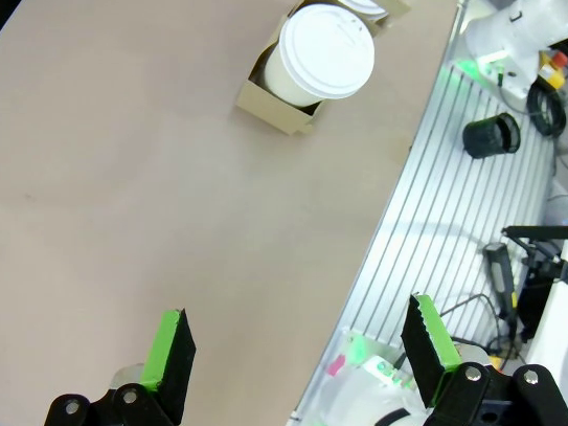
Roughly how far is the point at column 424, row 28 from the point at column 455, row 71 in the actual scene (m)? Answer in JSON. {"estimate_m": 0.239}
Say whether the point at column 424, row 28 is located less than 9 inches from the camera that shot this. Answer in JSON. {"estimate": false}
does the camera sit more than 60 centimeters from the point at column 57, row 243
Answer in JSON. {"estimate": false}
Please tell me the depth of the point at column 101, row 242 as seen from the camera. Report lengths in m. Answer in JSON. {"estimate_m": 0.426}
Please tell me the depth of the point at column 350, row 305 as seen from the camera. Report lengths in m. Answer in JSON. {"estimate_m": 0.656}
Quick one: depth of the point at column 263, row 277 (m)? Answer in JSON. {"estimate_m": 0.476}
